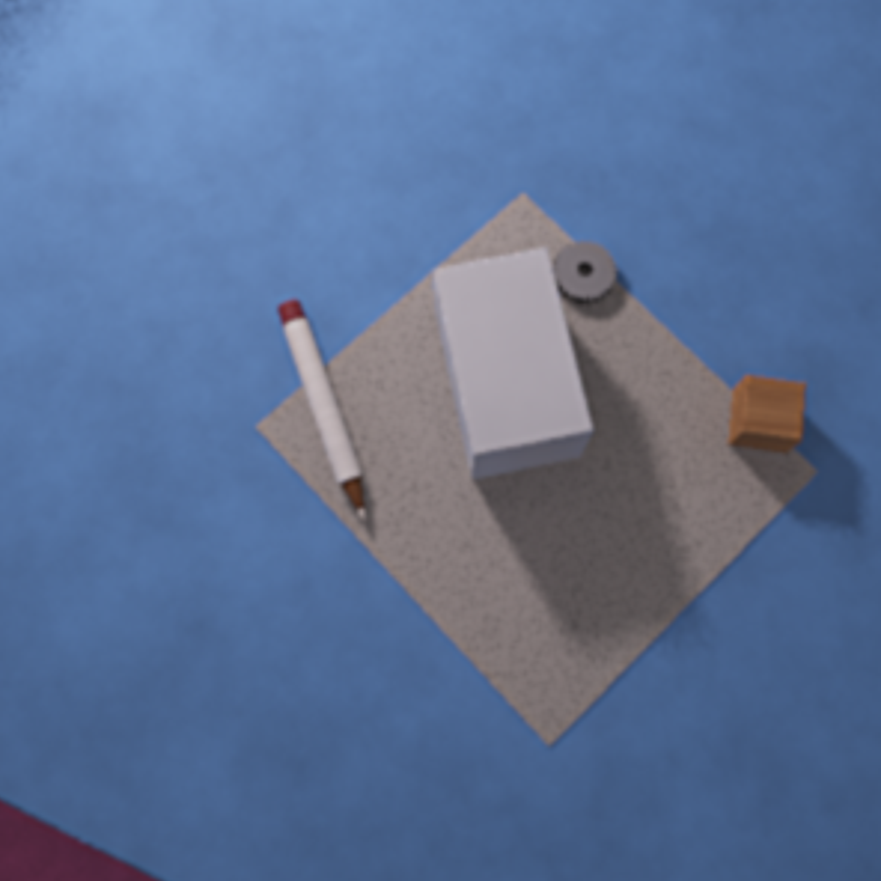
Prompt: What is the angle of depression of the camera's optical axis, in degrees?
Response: 77

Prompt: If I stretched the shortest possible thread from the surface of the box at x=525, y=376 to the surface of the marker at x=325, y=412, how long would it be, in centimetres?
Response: 6.5

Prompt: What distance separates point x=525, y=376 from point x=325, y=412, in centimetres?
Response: 13.1

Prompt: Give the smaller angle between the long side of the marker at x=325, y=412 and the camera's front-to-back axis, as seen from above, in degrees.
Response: 16

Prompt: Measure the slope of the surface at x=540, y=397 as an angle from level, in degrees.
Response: 0

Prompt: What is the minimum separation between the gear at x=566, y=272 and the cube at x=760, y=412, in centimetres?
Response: 9.9

